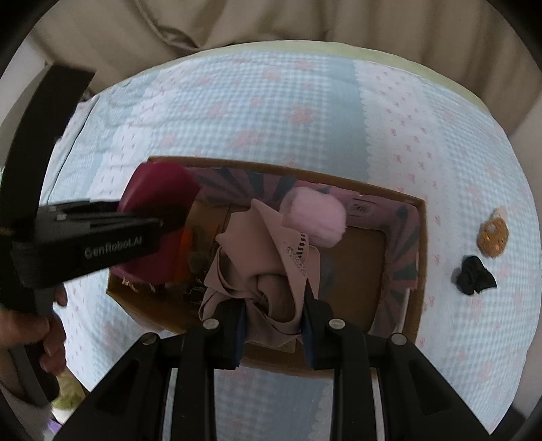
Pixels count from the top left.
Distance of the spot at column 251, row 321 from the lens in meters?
0.094
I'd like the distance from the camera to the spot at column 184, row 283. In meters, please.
0.234
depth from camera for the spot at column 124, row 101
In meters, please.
0.449
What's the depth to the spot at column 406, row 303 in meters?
0.150
